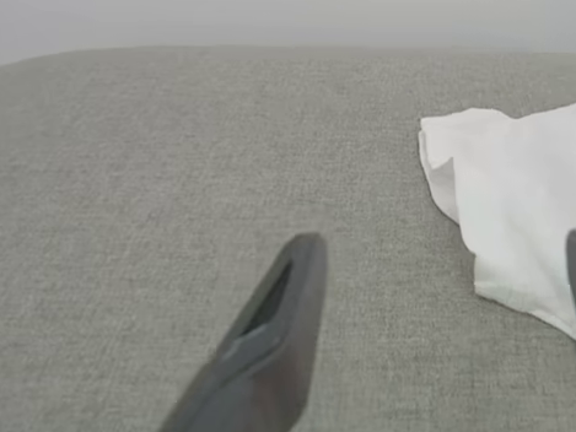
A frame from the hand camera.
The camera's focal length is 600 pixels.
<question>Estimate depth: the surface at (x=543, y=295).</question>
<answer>About 18.9 cm</answer>
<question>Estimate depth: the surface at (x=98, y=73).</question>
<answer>About 39.9 cm</answer>
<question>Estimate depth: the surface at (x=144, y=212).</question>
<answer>About 27.7 cm</answer>
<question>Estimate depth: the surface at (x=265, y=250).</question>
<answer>About 24.4 cm</answer>
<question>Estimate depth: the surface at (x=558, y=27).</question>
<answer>About 49.1 cm</answer>
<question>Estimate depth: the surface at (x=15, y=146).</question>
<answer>About 34.2 cm</answer>
